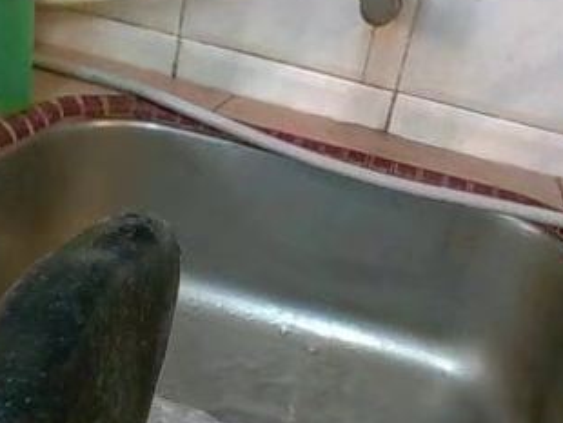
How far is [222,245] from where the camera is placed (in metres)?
0.596

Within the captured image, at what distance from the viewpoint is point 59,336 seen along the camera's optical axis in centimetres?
6.8

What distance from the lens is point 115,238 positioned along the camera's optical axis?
0.287 ft

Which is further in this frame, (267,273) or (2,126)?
(267,273)

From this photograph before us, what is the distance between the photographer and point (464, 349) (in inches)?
22.37

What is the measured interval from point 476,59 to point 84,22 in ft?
1.128

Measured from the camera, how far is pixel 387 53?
1.971 feet

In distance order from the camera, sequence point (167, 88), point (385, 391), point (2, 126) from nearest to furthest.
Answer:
point (2, 126), point (385, 391), point (167, 88)

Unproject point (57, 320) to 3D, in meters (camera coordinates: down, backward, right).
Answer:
(0.010, -0.069, -0.021)

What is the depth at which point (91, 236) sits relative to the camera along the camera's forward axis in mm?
87

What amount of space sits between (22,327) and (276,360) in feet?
1.691

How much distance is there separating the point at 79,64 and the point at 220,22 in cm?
12.4

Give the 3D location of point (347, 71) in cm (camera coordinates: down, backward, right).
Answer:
(-12.0, -61.4, 5.7)

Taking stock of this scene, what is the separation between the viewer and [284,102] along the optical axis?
0.636 meters

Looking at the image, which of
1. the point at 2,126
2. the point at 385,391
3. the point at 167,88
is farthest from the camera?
the point at 167,88

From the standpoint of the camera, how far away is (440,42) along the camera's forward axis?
588mm

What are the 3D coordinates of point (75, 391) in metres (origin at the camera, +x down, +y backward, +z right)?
(0.016, -0.066, -0.018)

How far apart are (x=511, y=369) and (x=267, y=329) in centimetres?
19.4

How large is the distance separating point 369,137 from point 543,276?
183 millimetres

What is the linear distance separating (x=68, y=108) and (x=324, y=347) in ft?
0.896

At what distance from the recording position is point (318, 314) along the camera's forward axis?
597mm

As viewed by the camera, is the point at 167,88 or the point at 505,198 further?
the point at 167,88

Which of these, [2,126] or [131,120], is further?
[131,120]
